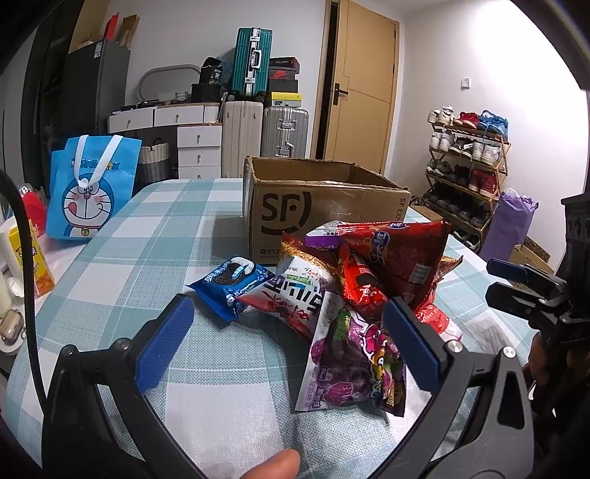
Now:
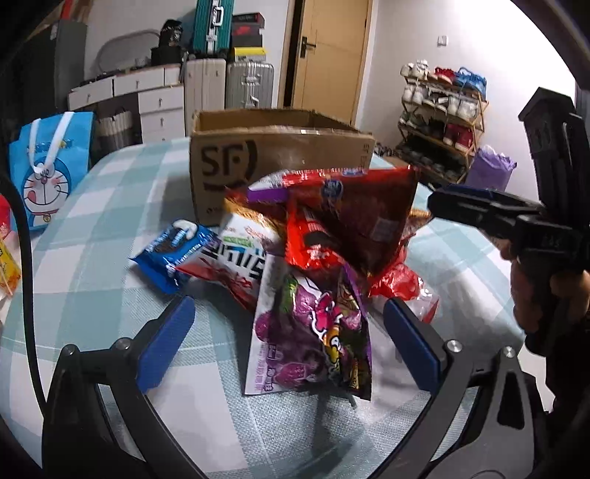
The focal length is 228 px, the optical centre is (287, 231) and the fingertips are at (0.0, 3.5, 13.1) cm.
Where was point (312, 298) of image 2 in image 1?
[360, 328]
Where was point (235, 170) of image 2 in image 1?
[290, 217]
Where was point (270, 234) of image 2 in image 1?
[325, 275]
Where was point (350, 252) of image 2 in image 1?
[390, 293]
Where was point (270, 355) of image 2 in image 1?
[321, 377]
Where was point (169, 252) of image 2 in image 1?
[228, 284]
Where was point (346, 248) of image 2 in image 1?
[388, 288]
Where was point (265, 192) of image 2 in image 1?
[320, 239]
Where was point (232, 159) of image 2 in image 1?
[289, 207]
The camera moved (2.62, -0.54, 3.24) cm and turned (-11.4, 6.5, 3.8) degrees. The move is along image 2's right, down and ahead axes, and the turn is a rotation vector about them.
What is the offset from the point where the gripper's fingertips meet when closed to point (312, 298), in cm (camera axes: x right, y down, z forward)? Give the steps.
In image 1: (360, 328)
Lens distortion: too large to triangulate
Estimated depth ≈ 13.3 cm
Right of the camera = (x - centre x) · depth / focal length = (312 - 287) · 13.3 / 228 = 1.5 cm
Down from the camera = (y - centre y) · depth / focal length = (298 - 231) · 13.3 / 228 = 3.9 cm
Offset = (right, down, depth) - fingertips = (1.5, 3.9, 13.3) - (0.0, 3.5, 13.1) = (1.5, 0.4, 0.2) cm
Between the fingers? yes
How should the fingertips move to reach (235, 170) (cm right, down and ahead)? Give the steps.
In image 1: (290, 217)
Lens distortion: too large to triangulate
Estimated depth ≈ 23.4 cm
Right of the camera ≈ -5.7 cm
Down from the camera ≈ -6.6 cm
Offset = (right, down, depth) - fingertips = (-5.7, -6.6, 23.4) - (0.0, 3.5, 13.1) = (-5.7, -10.1, 10.3) cm
Between the fingers? no
